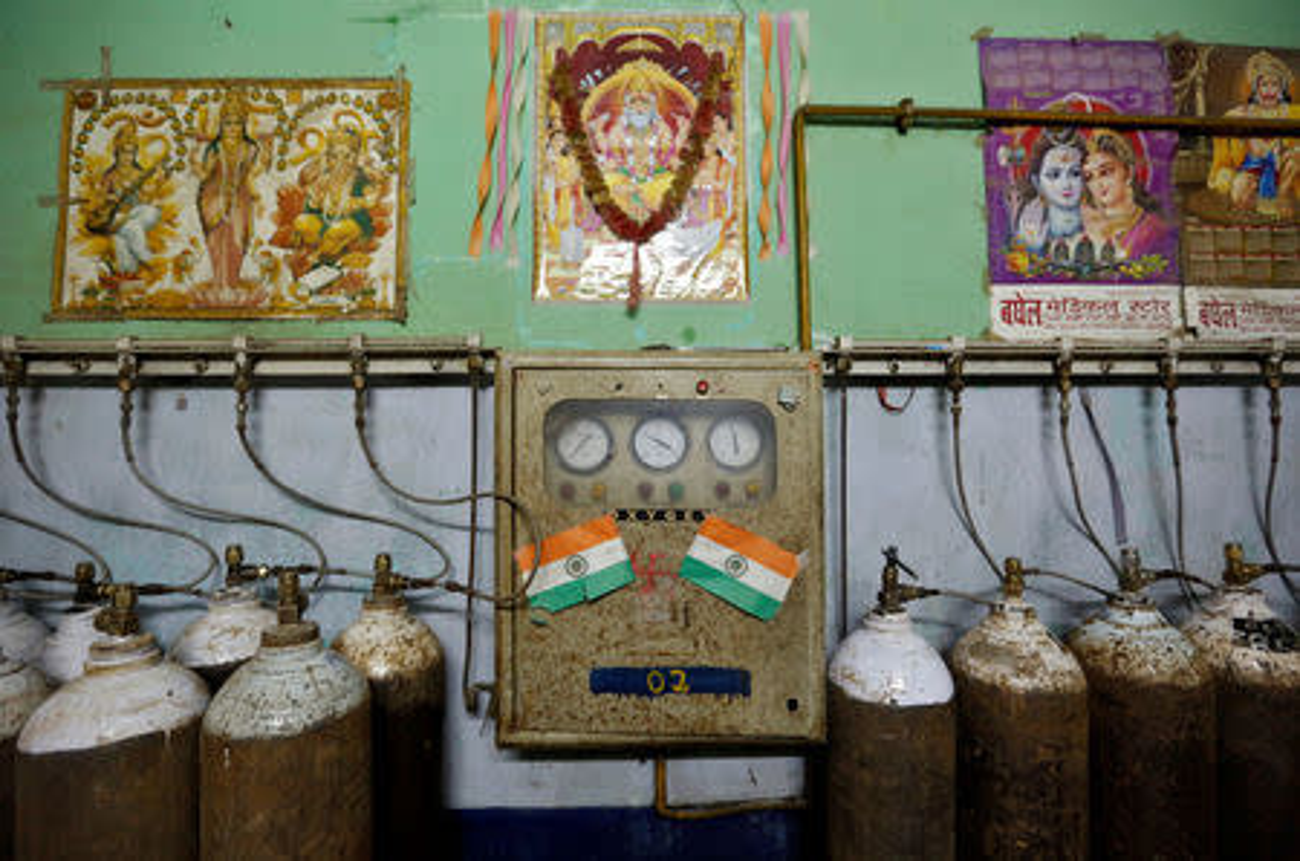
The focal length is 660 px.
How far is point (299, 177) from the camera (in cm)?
128.3
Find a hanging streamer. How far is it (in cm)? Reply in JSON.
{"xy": [518, 137], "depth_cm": 129.8}
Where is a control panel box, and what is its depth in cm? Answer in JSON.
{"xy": [663, 550], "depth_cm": 108.3}
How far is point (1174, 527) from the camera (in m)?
1.296
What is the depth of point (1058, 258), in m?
1.306
